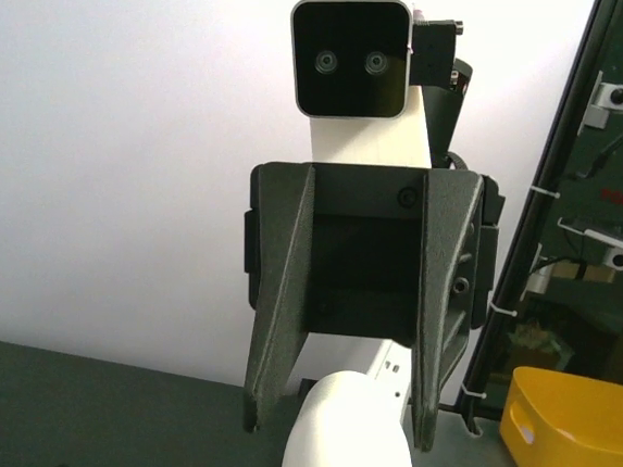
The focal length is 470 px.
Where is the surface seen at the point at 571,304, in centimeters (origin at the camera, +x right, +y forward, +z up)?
(138.7, 242.7, -38.0)

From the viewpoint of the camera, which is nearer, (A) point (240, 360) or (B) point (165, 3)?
(B) point (165, 3)

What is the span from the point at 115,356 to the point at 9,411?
206 millimetres

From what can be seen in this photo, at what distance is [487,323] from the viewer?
0.782 m

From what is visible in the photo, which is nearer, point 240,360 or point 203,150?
point 203,150

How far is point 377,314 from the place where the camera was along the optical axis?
0.578 feet

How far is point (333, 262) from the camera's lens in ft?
0.589

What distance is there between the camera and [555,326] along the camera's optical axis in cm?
251.3

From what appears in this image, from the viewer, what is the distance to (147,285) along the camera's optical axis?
781mm

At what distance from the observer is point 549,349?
2.507 metres

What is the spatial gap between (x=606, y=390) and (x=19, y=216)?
3.310 ft

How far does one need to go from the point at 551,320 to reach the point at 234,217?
92.01 inches

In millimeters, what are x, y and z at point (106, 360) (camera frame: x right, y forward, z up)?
(-344, 812, -213)

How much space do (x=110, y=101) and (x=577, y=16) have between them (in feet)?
2.297

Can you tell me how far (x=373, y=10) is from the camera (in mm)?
163

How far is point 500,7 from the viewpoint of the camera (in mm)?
670

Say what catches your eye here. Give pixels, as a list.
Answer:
- case (349, 441)

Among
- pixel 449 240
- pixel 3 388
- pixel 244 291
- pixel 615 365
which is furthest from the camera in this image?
pixel 615 365
